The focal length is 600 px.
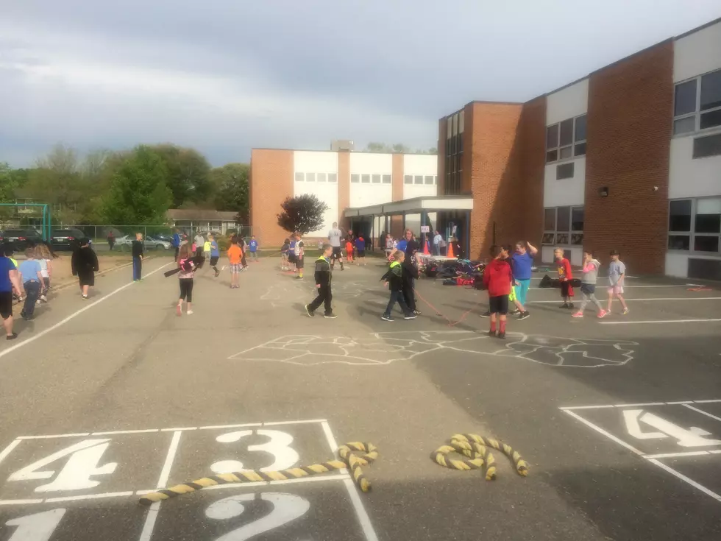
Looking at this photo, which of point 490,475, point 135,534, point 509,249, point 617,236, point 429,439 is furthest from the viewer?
point 617,236

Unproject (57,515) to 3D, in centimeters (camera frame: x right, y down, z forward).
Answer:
(-208, 168, 411)

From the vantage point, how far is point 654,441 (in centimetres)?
554

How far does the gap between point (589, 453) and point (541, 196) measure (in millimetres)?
26394

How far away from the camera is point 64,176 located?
2721 inches

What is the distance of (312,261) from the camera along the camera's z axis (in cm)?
3359

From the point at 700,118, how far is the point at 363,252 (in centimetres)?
1653

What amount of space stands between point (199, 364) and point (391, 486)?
15.5ft

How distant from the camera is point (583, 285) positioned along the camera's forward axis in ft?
43.0

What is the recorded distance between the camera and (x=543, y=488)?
14.9 feet

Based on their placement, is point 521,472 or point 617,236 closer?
point 521,472

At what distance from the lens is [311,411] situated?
6422 millimetres

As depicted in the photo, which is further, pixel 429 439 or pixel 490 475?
pixel 429 439

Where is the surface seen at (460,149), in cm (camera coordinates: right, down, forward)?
(569, -687, 3391)

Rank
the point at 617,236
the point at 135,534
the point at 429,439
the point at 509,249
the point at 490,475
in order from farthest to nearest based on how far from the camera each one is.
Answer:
the point at 617,236 > the point at 509,249 > the point at 429,439 > the point at 490,475 > the point at 135,534

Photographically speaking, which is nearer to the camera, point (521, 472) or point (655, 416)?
point (521, 472)

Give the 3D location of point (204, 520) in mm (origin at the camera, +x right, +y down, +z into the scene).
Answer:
(-1056, 1684, 4043)

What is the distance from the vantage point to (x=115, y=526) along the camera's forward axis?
396cm

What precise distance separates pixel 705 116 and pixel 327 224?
3966 centimetres

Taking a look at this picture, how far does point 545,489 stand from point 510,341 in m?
6.09

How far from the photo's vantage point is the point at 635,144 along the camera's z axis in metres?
22.6

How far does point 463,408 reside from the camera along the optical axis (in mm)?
6570

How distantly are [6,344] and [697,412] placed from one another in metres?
10.2
